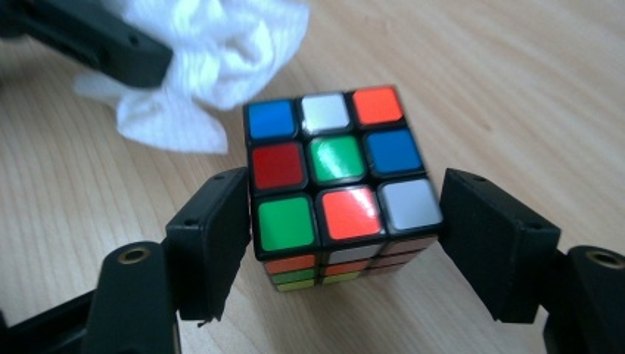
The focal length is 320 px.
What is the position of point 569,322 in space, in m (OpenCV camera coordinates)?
(0.046, 0.026, 0.057)

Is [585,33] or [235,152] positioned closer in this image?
[235,152]

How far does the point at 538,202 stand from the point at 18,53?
312 mm

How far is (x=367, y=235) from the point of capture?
0.254 feet

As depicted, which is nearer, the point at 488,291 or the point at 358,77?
the point at 488,291

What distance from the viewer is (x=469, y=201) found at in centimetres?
7.7

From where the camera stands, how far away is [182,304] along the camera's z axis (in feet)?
0.211

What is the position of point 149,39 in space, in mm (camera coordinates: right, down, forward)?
(-53, -45, 105)

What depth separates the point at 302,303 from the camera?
134 mm

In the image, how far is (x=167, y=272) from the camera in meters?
0.058

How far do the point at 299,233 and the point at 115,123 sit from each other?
15.1 centimetres

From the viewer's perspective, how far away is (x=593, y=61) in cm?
20.1

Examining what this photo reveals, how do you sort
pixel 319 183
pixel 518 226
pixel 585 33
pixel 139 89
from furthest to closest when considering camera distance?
pixel 585 33
pixel 139 89
pixel 319 183
pixel 518 226

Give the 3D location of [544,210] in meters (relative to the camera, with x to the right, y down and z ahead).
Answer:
(0.112, 0.016, 0.154)

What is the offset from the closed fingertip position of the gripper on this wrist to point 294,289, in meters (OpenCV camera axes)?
(-0.016, 0.041, 0.023)

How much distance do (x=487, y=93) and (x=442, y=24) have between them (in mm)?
63

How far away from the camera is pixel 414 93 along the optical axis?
18.7 cm

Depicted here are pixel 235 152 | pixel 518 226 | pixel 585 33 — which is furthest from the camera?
pixel 585 33

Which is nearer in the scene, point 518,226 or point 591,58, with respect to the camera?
point 518,226

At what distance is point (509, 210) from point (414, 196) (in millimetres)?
21

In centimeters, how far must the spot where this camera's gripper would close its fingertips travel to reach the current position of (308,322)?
5.7

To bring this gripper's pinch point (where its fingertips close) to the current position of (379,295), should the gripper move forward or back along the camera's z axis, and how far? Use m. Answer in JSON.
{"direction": "forward", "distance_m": 0.023}

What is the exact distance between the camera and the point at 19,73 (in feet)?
0.633

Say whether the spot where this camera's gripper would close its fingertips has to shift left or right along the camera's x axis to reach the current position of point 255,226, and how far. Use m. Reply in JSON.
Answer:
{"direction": "left", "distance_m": 0.023}

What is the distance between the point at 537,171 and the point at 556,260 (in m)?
0.122

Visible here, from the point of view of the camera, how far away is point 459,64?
0.652 ft

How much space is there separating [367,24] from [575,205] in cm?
16.0
